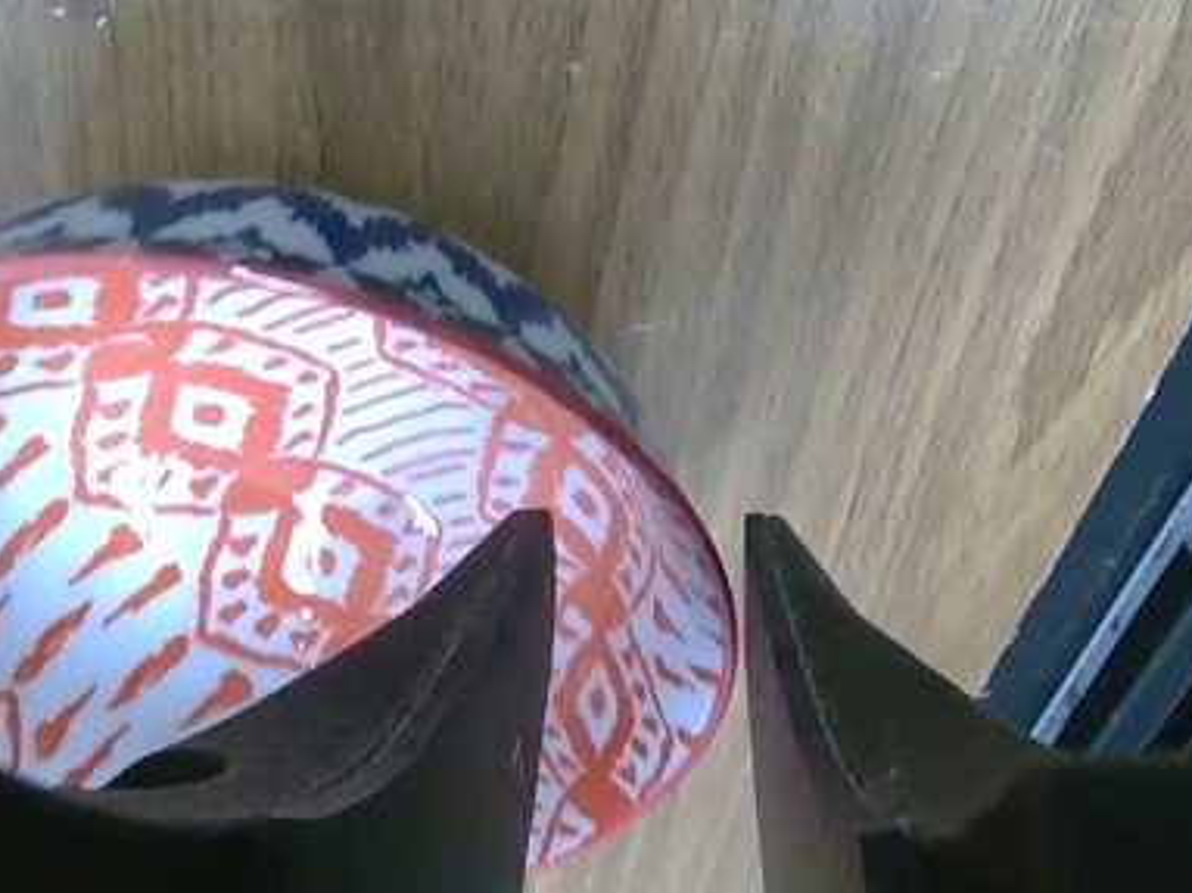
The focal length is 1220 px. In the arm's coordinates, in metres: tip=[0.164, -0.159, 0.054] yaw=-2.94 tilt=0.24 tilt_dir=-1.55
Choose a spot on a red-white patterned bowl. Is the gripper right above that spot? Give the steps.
Red-white patterned bowl: pixel (38, 511)
Going straight down, the gripper lands at: (643, 334)
Error right in the picture ≈ -0.085 m
Error up in the picture ≈ -0.012 m
Picture right, in the arm's axes = (cos(yaw), sin(yaw)) = (cos(-2.94), sin(-2.94)) = (-0.980, -0.200)
Picture up, in the arm's axes = (-sin(yaw), cos(yaw)) = (0.200, -0.980)
Move = error right × picture right + error up × picture up = -0.085 × (-0.980, -0.200) + (-0.012) × (0.200, -0.980) = (0.081, 0.029) m
New position = tip + move = (0.164, -0.159) + (0.081, 0.029) = (0.245, -0.130) m
Length of the move = √(0.081² + 0.029²) = 0.086 m
Lined up (within 0.02 m)? 0.086 ≥ 0.02, so no
